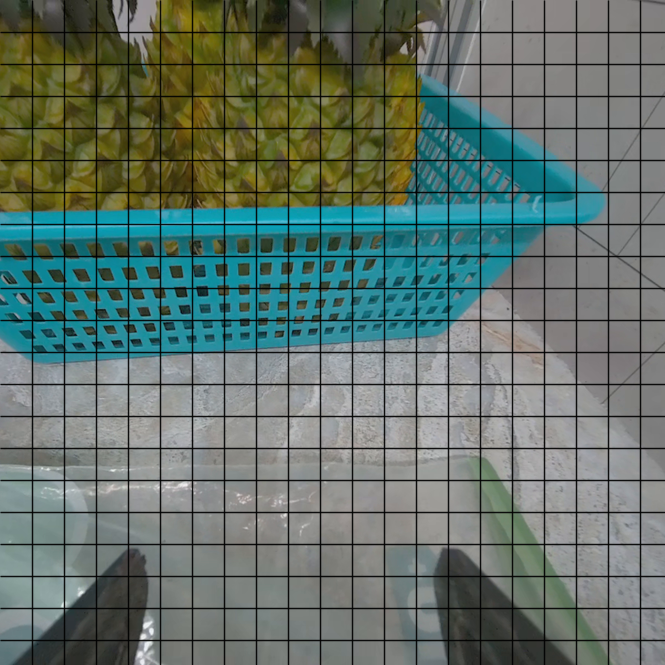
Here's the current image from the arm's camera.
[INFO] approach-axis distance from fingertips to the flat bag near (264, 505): 2.7 inches
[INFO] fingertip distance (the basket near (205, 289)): 5.5 inches
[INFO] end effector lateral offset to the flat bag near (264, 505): left: 0.5 inches
